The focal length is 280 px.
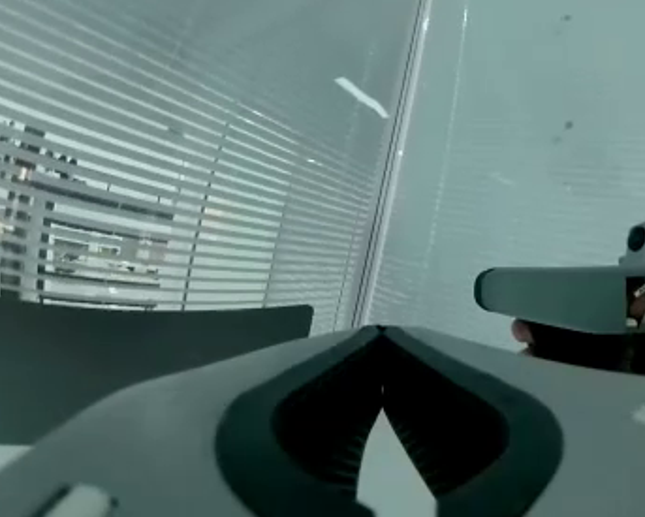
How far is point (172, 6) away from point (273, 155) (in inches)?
12.84

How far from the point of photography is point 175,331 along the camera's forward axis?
46.4 centimetres

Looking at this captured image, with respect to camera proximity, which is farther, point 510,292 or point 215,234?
point 215,234

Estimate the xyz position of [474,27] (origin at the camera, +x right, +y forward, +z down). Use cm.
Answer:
(45.8, 61.1, -71.8)

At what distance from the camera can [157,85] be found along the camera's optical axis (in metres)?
0.370

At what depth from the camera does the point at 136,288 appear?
0.441m

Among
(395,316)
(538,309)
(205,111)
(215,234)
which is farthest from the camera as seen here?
(395,316)

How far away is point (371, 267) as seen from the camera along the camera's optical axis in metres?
0.849

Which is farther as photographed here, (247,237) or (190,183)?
(247,237)

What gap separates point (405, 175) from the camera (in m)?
0.793

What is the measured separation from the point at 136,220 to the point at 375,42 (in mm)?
739

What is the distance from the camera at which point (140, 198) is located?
411 millimetres

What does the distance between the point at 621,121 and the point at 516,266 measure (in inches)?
17.32

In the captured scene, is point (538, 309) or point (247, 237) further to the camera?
point (247, 237)

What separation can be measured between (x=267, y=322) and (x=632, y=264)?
1.883 ft

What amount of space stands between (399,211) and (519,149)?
14.97 inches

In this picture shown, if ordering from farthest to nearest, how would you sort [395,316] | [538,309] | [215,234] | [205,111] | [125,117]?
[395,316], [215,234], [205,111], [125,117], [538,309]

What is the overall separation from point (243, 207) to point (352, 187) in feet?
1.040

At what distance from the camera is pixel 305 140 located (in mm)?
597

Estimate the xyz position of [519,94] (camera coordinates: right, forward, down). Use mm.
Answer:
(510, 540, -416)

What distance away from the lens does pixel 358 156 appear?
0.726m

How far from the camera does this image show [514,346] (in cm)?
57.3

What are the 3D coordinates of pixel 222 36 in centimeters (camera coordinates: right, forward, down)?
(-19.6, 40.3, -37.4)
